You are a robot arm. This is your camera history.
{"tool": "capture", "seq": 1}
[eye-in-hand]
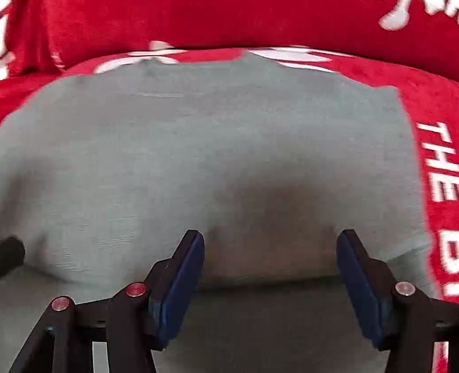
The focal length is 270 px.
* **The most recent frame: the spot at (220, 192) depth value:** 0.171 metres.
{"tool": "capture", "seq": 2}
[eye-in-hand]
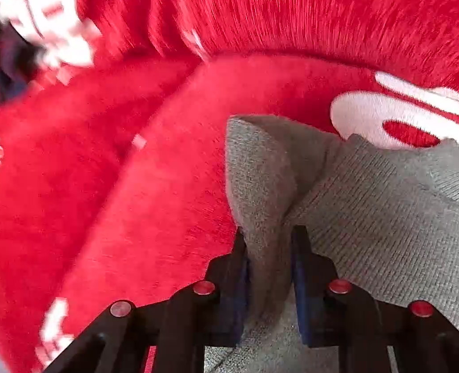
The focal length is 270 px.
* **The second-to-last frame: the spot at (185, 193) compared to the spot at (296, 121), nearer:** The spot at (185, 193).
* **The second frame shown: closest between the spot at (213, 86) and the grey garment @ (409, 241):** The grey garment @ (409, 241).
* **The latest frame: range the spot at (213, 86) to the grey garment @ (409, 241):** 0.202 metres.
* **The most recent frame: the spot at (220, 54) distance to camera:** 0.262 metres.
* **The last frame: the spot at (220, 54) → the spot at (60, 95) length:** 0.217 metres.
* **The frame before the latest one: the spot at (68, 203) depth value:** 0.181 metres.
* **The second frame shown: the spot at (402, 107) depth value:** 0.163 metres.
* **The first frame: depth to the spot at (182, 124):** 0.218 metres.
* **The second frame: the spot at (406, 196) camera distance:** 0.130 metres.
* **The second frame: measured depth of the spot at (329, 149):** 0.142 metres.
